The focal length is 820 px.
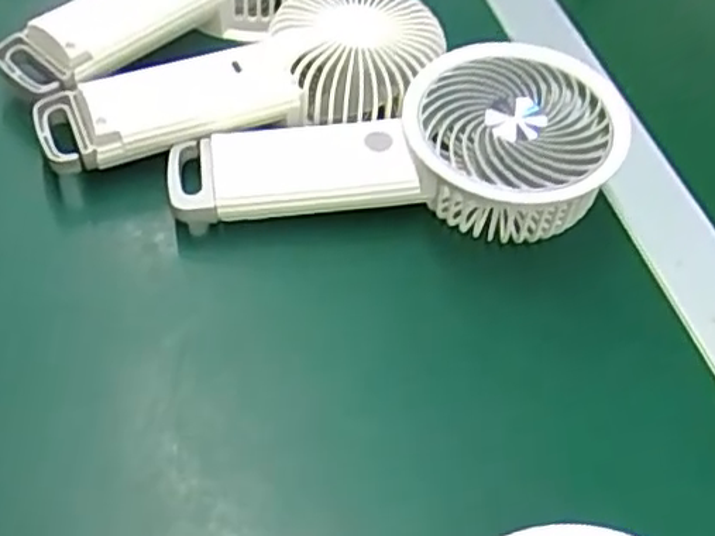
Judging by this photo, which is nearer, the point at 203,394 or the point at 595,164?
the point at 203,394

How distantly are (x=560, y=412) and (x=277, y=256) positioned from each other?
127 millimetres

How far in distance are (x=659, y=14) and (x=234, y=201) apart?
1.093 meters

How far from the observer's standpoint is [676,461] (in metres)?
0.289

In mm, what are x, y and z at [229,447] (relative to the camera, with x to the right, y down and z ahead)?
(-44, 62, 281)

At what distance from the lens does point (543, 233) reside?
0.341 metres

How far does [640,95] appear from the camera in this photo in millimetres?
1347

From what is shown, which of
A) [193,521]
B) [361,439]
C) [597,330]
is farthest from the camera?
[597,330]

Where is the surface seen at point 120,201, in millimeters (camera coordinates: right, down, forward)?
(-100, -28, 345)

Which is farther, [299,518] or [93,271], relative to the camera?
[93,271]

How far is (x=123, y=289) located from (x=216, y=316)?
39 mm

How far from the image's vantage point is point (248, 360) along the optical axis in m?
0.303

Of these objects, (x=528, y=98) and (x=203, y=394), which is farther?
(x=528, y=98)

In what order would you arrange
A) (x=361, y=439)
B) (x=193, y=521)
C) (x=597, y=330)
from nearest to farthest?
1. (x=193, y=521)
2. (x=361, y=439)
3. (x=597, y=330)

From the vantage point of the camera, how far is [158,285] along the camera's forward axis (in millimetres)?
319

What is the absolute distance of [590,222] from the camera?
1.135 feet

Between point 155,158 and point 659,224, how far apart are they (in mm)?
212

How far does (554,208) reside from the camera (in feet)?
1.087

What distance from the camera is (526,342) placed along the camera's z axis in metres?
0.315

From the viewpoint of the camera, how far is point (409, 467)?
0.286m

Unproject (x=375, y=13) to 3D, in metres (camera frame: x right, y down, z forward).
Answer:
(0.008, -0.113, 0.361)

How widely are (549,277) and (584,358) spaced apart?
0.039m

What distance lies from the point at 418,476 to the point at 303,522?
43mm
